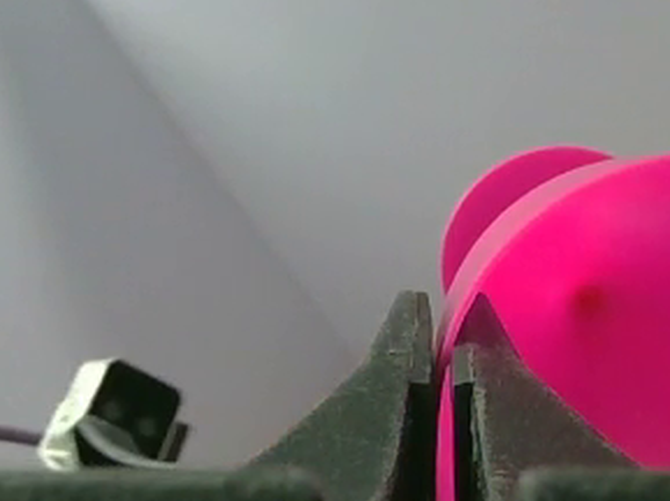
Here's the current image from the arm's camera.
What's the distance from my viewpoint to the surface at (441, 351)?
a: 240mm b: 170mm c: 121mm

c

For this image, determine the depth of the surface at (283, 365).
a: 1113mm b: 287mm c: 146mm d: 565mm

a

How far back from the lens is the surface at (650, 184)?
a: 70mm b: 153mm

b

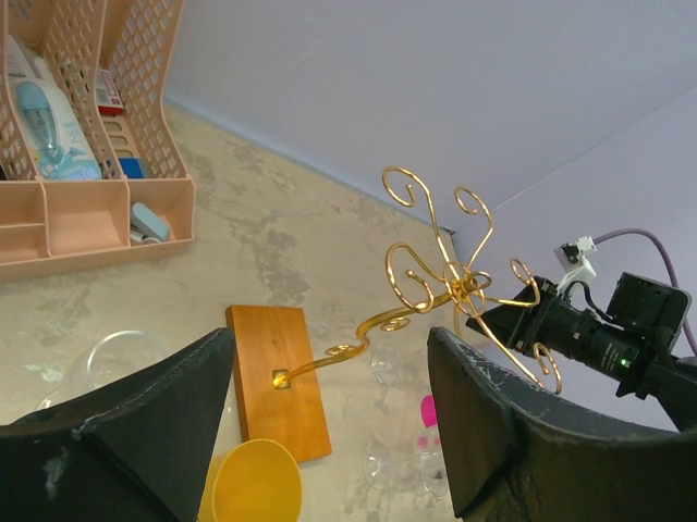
What's the distance from my viewpoint to the surface at (186, 99)?
a: 706mm b: 158mm c: 334mm

a

For this image, determine the depth of the surface at (31, 389).
a: 99mm b: 199mm c: 401mm

c

How far back from the lens is the surface at (675, 114)?
a: 835mm b: 1819mm

a

